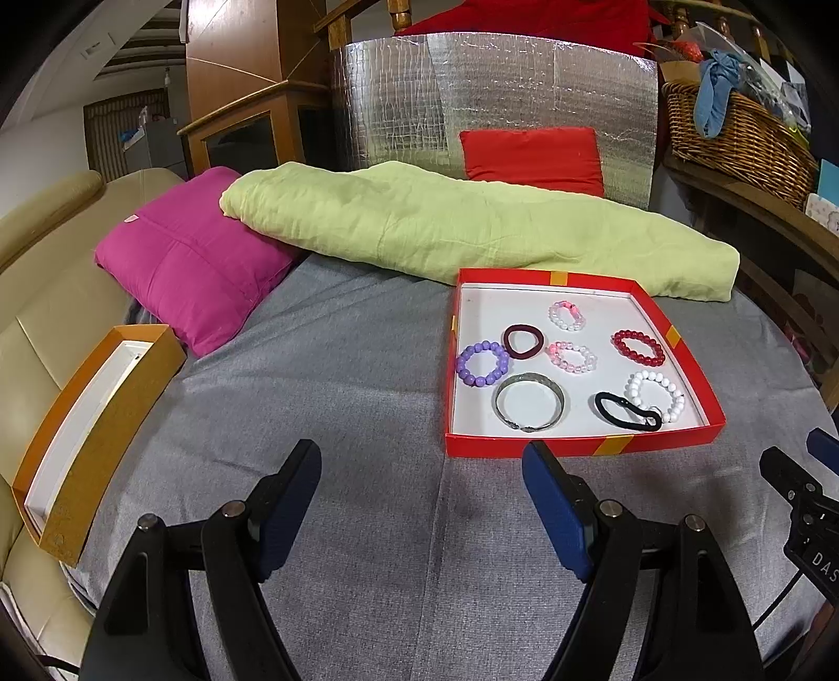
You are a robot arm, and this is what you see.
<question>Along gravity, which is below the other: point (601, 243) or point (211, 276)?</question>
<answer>point (601, 243)</answer>
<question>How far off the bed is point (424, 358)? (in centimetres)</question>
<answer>0.0 cm</answer>
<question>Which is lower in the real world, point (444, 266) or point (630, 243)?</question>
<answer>point (444, 266)</answer>
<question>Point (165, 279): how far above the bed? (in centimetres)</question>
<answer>10.0 cm</answer>
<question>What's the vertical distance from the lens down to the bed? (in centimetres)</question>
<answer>22.0 cm</answer>
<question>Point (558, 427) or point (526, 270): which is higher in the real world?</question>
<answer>point (526, 270)</answer>
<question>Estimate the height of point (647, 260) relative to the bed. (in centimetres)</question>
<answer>4.4 cm</answer>
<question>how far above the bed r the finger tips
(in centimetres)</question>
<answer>10.7 cm</answer>
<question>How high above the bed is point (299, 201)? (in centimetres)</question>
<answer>13.7 cm</answer>
